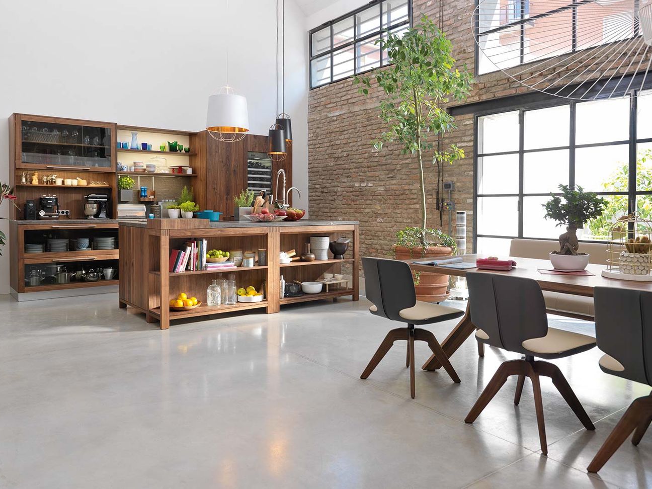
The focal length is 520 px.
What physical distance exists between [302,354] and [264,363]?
1.16 ft

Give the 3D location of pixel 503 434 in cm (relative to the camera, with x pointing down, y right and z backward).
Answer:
(94, 88, -257)

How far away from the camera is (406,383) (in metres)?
3.34

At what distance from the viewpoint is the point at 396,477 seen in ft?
7.07

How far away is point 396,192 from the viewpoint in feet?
26.0

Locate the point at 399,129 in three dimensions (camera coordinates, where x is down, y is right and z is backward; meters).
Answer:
(-1.35, 0.87, -6.14)

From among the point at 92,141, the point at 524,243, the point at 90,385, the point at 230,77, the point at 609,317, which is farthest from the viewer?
the point at 230,77

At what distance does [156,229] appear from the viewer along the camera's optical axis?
484cm

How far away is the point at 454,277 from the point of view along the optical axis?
6920 millimetres

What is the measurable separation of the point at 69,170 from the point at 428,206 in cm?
485

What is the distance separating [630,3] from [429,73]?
399 centimetres

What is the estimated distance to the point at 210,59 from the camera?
8515mm

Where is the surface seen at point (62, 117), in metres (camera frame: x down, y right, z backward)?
(-1.71, -3.55, -7.09)

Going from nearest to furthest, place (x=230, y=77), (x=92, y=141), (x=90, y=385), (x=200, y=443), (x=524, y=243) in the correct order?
(x=200, y=443) < (x=90, y=385) < (x=524, y=243) < (x=92, y=141) < (x=230, y=77)

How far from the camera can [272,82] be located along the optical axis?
9.23m

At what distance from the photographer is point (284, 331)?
4784 mm

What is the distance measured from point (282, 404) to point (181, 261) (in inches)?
94.1

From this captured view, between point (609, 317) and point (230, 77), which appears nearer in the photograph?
point (609, 317)

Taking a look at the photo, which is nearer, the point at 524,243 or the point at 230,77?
the point at 524,243

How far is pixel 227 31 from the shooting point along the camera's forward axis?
343 inches

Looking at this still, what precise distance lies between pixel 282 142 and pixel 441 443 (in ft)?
14.5

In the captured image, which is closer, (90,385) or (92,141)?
(90,385)

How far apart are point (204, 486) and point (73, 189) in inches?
241
